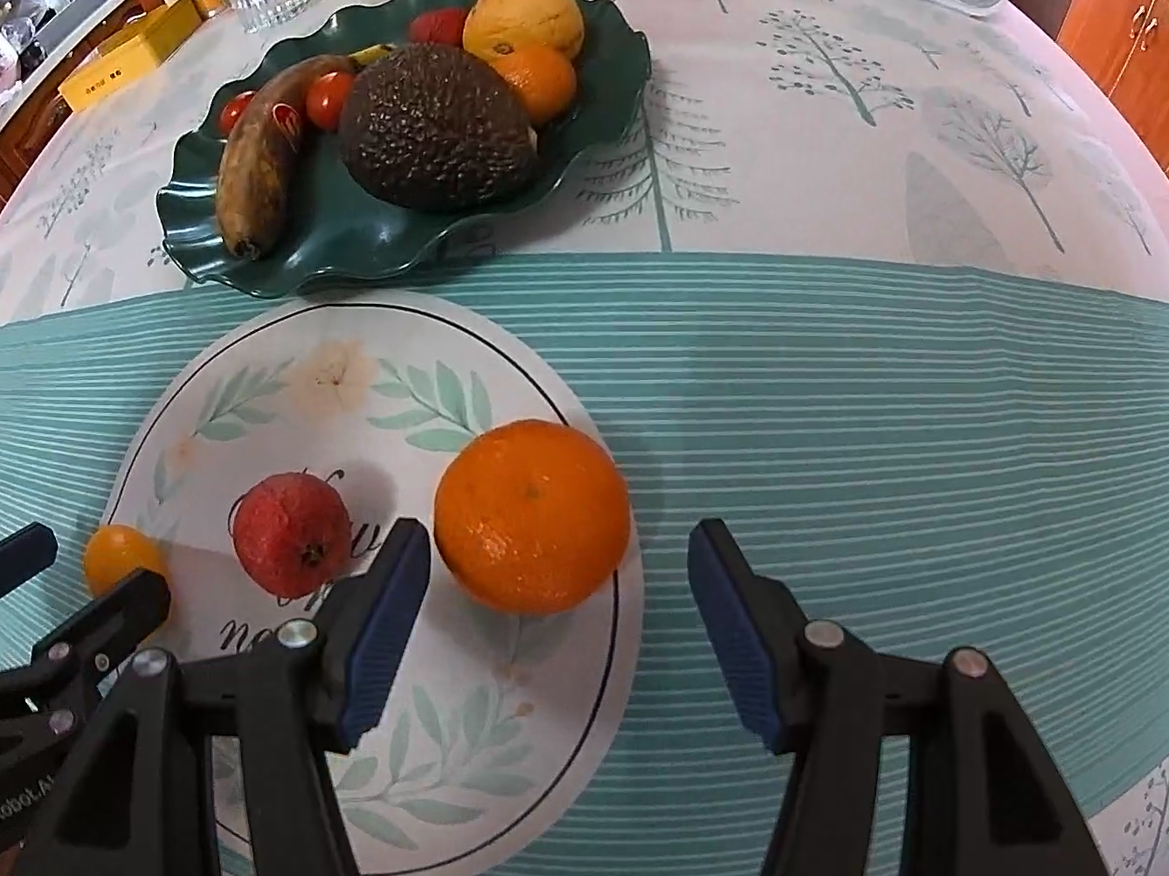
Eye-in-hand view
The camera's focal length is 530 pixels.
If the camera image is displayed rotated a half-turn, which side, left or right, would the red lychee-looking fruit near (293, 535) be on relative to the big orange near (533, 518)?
right
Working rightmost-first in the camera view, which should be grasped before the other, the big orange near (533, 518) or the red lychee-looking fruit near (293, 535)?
the big orange
